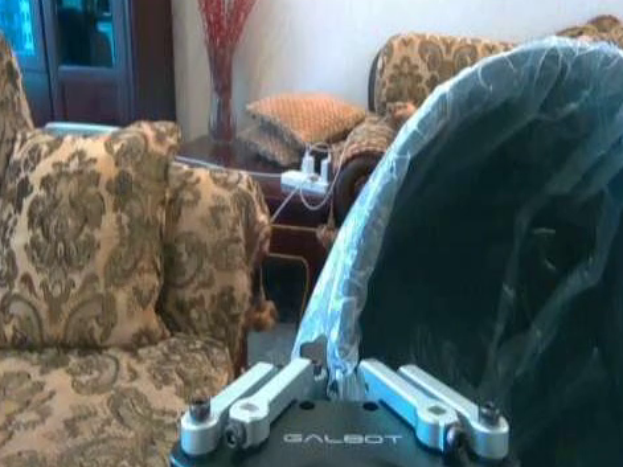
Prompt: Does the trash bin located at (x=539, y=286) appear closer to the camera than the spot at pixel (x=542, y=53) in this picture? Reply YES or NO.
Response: NO

